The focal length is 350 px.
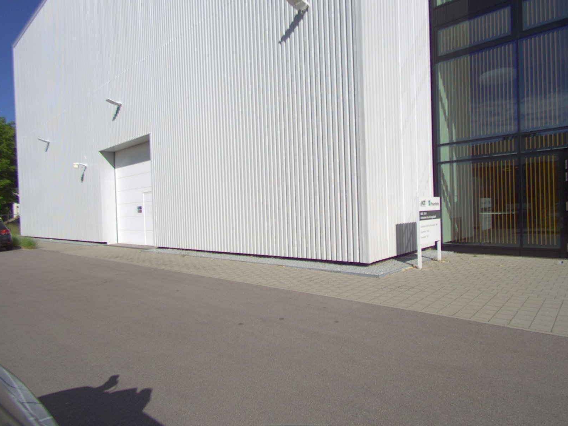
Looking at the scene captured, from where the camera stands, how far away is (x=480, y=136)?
9.26 meters

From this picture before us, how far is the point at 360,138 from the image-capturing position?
740 centimetres

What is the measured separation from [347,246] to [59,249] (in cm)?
1472

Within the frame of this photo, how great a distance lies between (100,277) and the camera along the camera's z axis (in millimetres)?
8565

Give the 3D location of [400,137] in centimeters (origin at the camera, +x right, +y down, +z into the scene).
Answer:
(284, -177, 850)

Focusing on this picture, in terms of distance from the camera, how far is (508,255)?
881 cm

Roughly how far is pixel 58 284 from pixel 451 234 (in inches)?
388

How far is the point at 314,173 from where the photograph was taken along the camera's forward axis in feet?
27.2

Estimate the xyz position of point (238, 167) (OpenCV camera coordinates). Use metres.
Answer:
(-1.30, -1.27, 10.18)

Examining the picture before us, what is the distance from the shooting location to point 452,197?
11.2 m

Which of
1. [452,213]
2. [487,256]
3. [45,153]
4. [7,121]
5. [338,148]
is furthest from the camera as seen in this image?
[7,121]

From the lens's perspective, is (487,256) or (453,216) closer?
(487,256)

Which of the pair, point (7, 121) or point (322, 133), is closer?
point (322, 133)

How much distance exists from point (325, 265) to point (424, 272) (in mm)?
2170

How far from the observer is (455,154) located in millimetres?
9730

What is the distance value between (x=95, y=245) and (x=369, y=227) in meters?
14.9

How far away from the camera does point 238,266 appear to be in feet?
28.9

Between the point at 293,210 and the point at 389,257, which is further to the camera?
the point at 293,210

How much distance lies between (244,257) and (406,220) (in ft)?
14.7

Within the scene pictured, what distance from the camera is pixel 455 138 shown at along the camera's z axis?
11.6 metres

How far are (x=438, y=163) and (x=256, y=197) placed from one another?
17.4 feet

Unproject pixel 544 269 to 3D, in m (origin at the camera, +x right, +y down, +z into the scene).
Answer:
(5.14, 1.07, 6.79)

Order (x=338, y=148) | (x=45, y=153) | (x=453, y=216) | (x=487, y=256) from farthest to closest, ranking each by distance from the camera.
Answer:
(x=45, y=153), (x=453, y=216), (x=487, y=256), (x=338, y=148)
